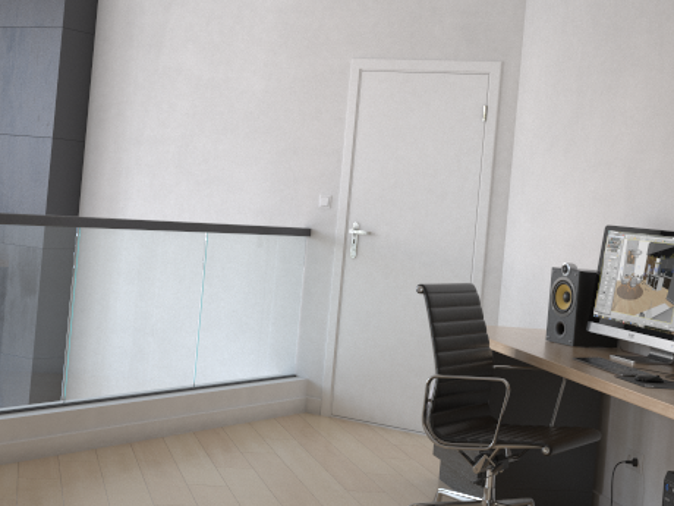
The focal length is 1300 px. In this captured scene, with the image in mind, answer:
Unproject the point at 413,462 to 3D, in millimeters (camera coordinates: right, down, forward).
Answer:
(387, 1055, 6636)

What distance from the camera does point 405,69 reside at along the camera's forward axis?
7.52 m

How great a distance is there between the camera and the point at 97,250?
20.6ft

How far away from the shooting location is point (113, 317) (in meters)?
6.42

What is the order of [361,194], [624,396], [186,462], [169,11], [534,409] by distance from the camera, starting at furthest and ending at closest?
[169,11]
[361,194]
[186,462]
[534,409]
[624,396]

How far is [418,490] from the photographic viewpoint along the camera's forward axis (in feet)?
19.7

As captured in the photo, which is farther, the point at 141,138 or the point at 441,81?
the point at 141,138

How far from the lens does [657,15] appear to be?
5631 mm

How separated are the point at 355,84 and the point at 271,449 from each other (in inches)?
90.6

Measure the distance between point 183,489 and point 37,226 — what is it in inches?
53.8

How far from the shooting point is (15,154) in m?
8.70

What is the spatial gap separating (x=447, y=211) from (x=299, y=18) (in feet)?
5.16

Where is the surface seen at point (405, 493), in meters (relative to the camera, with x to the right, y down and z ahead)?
(0.30, 1.08, 5.92)

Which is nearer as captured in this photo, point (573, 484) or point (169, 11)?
point (573, 484)

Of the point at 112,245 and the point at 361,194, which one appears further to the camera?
the point at 361,194

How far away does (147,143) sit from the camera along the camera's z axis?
8.53 meters

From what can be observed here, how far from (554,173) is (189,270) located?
1974mm

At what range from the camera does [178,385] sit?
6.92 m

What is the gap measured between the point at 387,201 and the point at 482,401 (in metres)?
2.38

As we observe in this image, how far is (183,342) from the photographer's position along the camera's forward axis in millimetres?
6928

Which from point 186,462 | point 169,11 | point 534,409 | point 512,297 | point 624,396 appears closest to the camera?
point 624,396

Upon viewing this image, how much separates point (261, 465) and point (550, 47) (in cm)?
260

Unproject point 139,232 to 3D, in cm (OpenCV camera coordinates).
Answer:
(-99, -10, 653)
